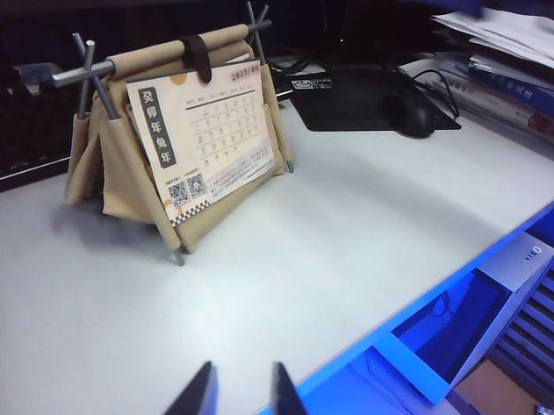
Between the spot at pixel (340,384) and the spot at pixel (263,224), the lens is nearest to the spot at pixel (263,224).
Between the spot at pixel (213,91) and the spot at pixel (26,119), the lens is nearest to the spot at pixel (213,91).
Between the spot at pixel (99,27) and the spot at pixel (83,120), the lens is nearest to the spot at pixel (83,120).
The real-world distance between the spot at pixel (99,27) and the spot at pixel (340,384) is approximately 37.6 inches.
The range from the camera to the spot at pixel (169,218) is 12.5 inches.
